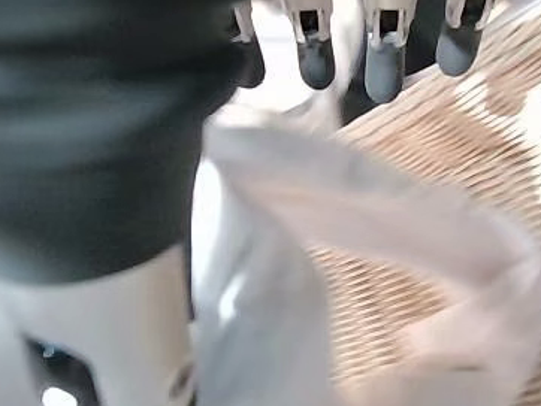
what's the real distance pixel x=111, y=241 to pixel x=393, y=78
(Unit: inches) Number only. 5.0
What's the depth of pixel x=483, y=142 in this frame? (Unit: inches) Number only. 9.9
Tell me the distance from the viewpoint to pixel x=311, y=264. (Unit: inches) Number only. 6.1
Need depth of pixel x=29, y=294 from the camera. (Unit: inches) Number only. 2.7
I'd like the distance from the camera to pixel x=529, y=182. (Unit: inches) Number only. 9.3
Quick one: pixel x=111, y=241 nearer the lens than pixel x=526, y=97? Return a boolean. True
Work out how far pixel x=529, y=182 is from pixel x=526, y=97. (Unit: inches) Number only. 1.8
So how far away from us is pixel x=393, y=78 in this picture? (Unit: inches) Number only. 6.3
